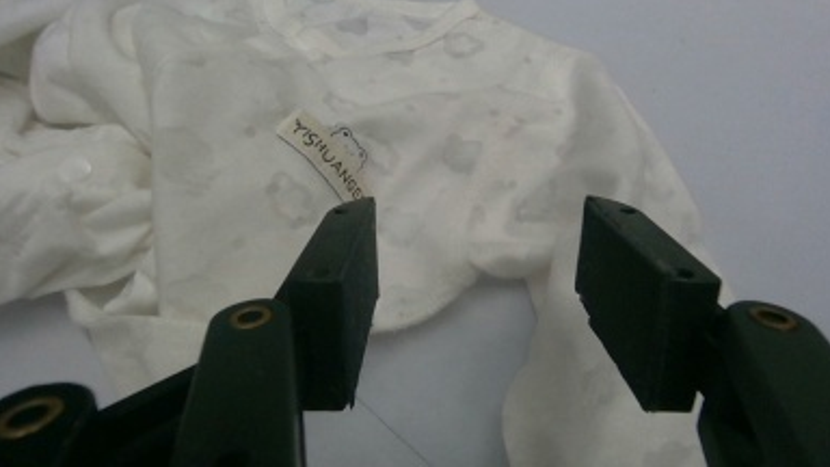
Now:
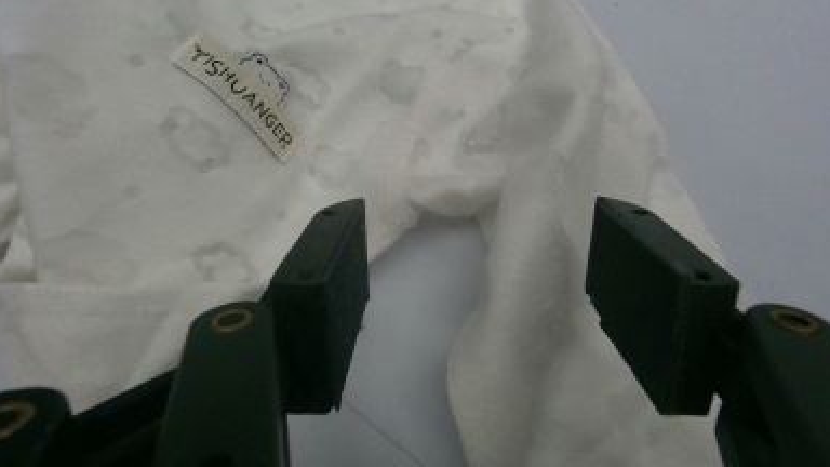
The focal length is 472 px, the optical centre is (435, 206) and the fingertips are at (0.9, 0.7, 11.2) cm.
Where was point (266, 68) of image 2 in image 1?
[350, 139]
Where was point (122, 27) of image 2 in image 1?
[242, 103]
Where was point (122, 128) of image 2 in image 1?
[236, 190]
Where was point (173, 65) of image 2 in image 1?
[278, 137]
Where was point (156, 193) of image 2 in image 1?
[257, 245]
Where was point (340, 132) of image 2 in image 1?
[406, 197]
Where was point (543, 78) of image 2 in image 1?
[589, 159]
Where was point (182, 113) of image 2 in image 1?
[283, 177]
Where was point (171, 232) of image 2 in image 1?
[266, 280]
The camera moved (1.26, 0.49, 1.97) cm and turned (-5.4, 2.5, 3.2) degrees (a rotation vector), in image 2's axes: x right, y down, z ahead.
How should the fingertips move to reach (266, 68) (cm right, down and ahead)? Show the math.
Match in image 1: (350, 139)
Lens distortion: small
With the camera's turn undone = (350, 139) rotated by (5.4, -2.5, -3.2) degrees = (322, 98)
Shift in x = 322 - 266 = 56 px
Pixels from centre = 322 - 435 = -113 px
Depth = (focal length × move right - pixels from centre × move ahead) / shift = (472 × 1.26 - (-113) × 1.97) / 56 = (594.72 - (-222.61)) / 56 = 817.33 / 56 = 14.6 cm
Right of the camera = (x - centre x) × depth / focal length = (266 - 435) × 14.6 / 472 = -5.2 cm
Down from the camera = (y - centre y) × depth / focal length = (68 - 206) × 14.6 / 472 = -4.3 cm
From the fingertips = (right, down, depth) - fingertips = (-5.2, -4.3, 14.6) - (0.9, 0.7, 11.2) = (-6.1, -5.0, 3.4) cm
Between the fingers? no
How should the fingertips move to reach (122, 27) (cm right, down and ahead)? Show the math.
Match in image 1: (242, 103)
Lens distortion: small
With the camera's turn undone = (242, 103) rotated by (5.4, -2.5, -3.2) degrees = (205, 65)
Shift in x = 205 - 122 = 83 px
Pixels from centre = 205 - 435 = -230 px
Depth = (focal length × move right - pixels from centre × move ahead) / shift = (472 × 1.26 - (-230) × 1.97) / 83 = (594.72 - (-453.1)) / 83 = 1047.82 / 83 = 12.6 cm
Right of the camera = (x - centre x) × depth / focal length = (122 - 435) × 12.6 / 472 = -8.4 cm
Down from the camera = (y - centre y) × depth / focal length = (27 - 206) × 12.6 / 472 = -4.8 cm
From the fingertips = (right, down, depth) - fingertips = (-8.4, -4.8, 12.6) - (0.9, 0.7, 11.2) = (-9.3, -5.5, 1.4) cm
Between the fingers? no
